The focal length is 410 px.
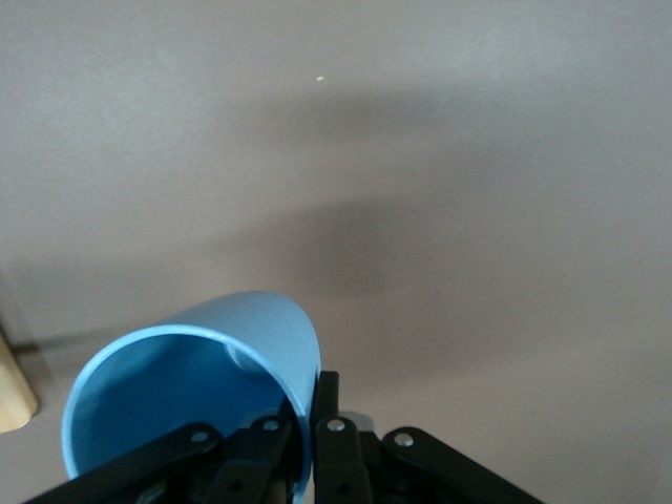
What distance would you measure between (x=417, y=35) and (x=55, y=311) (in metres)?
0.342

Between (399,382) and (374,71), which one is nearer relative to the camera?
(374,71)

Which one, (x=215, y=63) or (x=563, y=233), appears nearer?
(x=215, y=63)

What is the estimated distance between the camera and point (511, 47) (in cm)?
31.4

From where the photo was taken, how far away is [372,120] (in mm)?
310

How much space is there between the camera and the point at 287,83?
0.948 ft

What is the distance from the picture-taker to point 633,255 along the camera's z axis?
0.406 metres

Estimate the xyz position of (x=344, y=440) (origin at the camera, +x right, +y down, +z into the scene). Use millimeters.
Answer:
(2, 50, 110)

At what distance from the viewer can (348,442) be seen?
0.109 metres

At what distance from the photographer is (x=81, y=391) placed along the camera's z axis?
0.115 meters

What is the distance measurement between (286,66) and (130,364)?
0.744 ft

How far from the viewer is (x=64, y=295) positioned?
305 mm

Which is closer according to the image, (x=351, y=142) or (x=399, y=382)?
(x=351, y=142)

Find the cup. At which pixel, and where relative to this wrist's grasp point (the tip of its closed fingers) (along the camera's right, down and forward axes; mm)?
(201, 390), offset (-52, -2, 20)

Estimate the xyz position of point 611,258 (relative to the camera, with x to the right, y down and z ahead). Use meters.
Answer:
(0.271, 0.002, 0.401)

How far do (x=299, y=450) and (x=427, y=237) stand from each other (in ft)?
0.827

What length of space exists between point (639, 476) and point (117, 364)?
0.658m

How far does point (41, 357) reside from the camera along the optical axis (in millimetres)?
317
